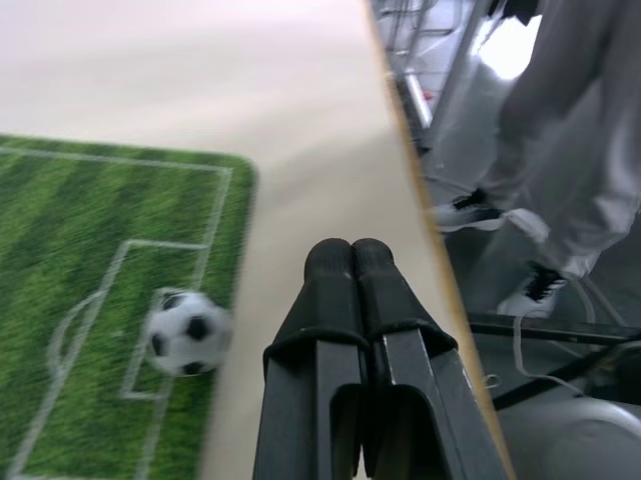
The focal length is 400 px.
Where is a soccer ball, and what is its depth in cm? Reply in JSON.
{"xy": [190, 329], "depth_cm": 11.8}
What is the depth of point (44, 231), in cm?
16.9
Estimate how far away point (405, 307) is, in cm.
7.0
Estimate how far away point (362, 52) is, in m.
0.325
